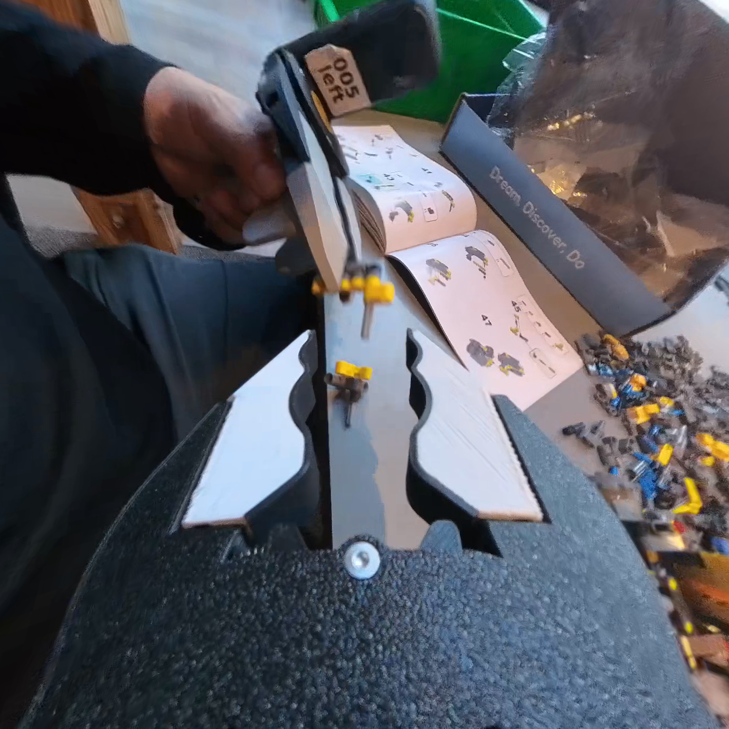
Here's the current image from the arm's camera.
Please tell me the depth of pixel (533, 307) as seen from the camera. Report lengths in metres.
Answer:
0.310
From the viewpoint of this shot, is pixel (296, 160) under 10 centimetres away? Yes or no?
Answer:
No
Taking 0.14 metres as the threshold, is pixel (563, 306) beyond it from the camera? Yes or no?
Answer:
Yes
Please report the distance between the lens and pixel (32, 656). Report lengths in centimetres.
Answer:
14.4
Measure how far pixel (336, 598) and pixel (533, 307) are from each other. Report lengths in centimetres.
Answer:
33.0
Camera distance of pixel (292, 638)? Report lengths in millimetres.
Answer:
43
